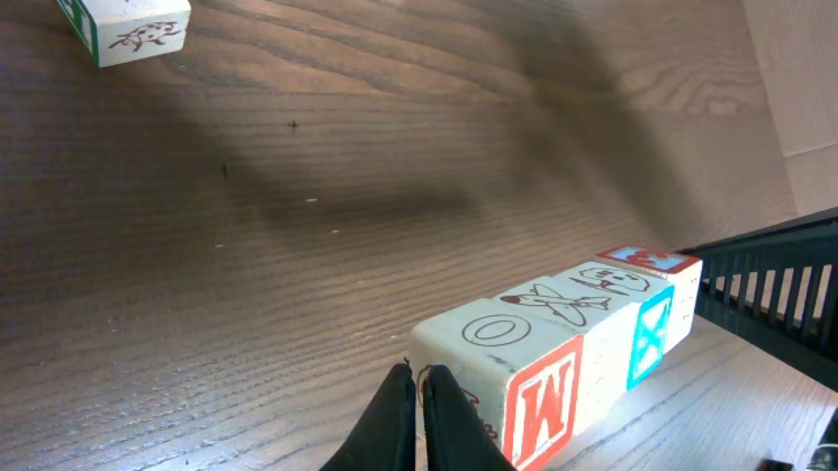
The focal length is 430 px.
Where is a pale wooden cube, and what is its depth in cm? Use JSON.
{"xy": [606, 313], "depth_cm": 11.4}
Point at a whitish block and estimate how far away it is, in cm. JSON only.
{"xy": [128, 30], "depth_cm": 13.9}
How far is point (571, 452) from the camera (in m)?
0.27
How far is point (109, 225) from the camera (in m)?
0.15
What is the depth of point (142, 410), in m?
0.15
